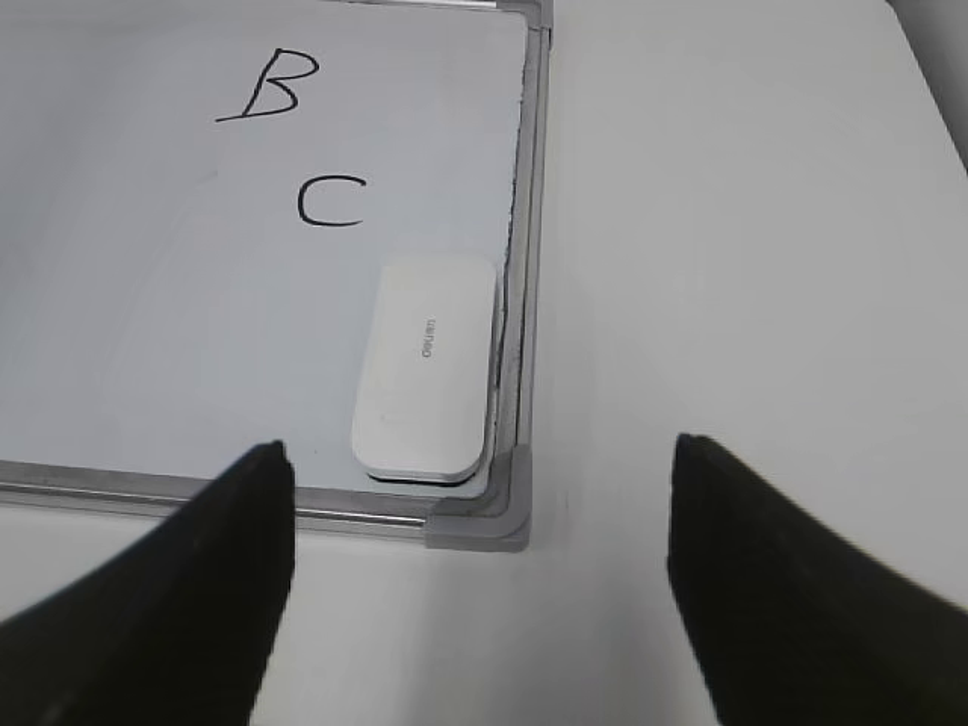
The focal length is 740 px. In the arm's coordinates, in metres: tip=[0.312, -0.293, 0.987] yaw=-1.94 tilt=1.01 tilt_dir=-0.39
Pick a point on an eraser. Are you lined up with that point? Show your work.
Eraser: pixel (427, 371)
Spot straight below the gripper: (452, 691)
Offset right in the image: about -0.013 m
Offset up in the image: about 0.137 m
Image right, in the arm's axes = (cos(yaw), sin(yaw)) = (cos(-1.94), sin(-1.94)) = (-0.361, -0.933)
Image up, in the arm's axes = (-sin(yaw), cos(yaw)) = (0.933, -0.361)
Move = offset right * image right + offset up * image up = -0.013 * (-0.361, -0.933) + 0.137 * (0.933, -0.361) = (0.133, -0.037) m
Target = tip + move = (0.312, -0.293) + (0.133, -0.037) = (0.445, -0.330) m
Length of the move = sqrt(0.133^2 + (-0.037)^2) = 0.138 m
Lined up (within 0.02 m)? 0.138 >= 0.02, so no
